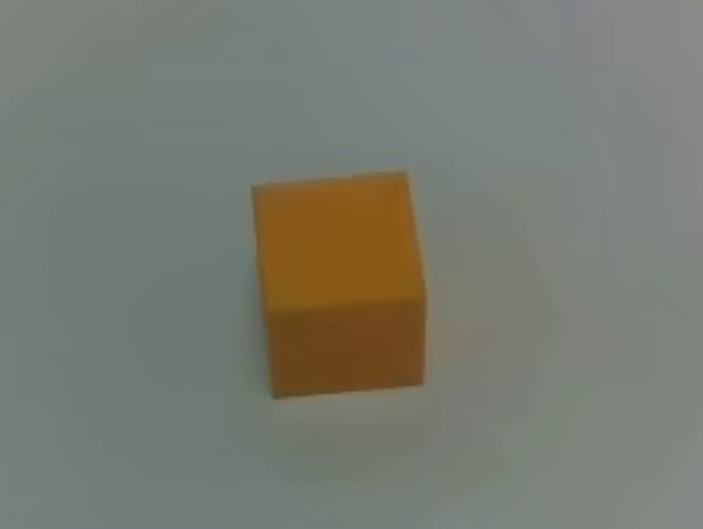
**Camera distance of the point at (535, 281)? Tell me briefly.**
The distance from the camera to the point at (535, 281) is 443 mm.

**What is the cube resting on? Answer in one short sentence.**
The cube is on a plain grey surface.

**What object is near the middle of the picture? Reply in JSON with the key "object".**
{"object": "orange cube"}

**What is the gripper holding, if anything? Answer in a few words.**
Nothing visible

